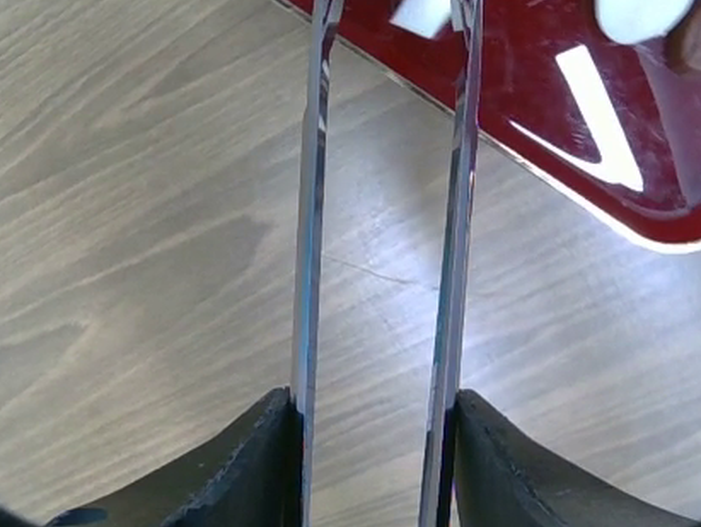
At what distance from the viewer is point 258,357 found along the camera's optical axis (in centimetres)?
33.1

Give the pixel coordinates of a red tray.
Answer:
[674, 207]

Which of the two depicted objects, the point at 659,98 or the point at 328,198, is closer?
the point at 659,98

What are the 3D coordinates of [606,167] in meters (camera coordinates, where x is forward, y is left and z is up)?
(0.269, -0.104, 0.039)

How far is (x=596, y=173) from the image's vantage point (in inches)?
10.63

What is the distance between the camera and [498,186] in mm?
285

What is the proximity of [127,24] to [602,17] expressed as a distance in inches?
7.57

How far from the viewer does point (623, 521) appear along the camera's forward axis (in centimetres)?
6.8

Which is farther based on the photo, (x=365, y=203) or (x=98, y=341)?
(x=98, y=341)

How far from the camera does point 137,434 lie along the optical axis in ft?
1.174

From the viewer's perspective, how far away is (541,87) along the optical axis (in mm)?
262

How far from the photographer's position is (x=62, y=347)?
1.140 ft

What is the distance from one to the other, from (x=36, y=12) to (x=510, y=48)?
7.87 inches

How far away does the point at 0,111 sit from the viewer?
310 mm

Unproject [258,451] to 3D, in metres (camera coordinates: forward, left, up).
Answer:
(0.097, 0.014, -0.028)

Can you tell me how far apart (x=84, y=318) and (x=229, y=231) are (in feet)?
0.306

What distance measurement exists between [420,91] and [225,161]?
0.301 feet
